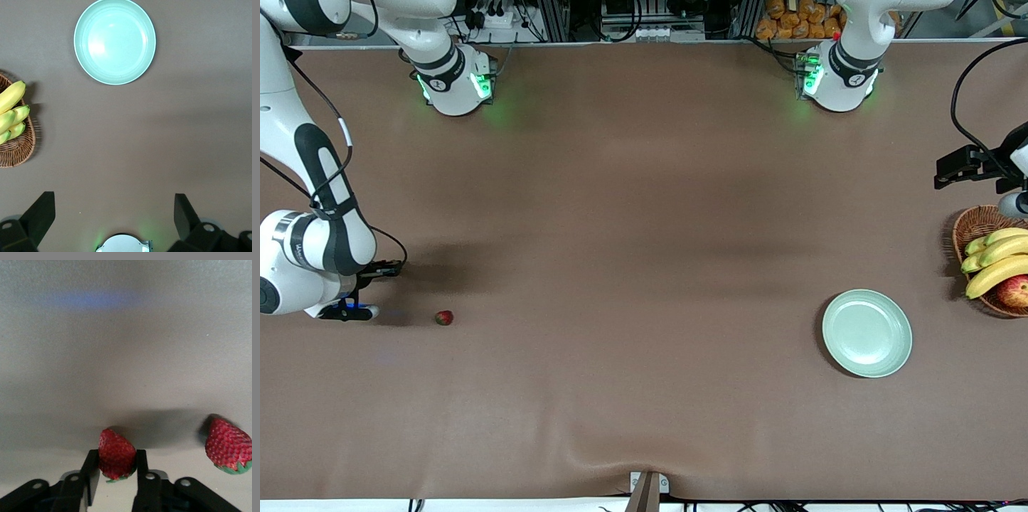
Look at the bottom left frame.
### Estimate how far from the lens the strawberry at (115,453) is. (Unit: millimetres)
Close to 142 millimetres.

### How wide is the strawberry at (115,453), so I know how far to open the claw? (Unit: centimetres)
2.7 centimetres wide.

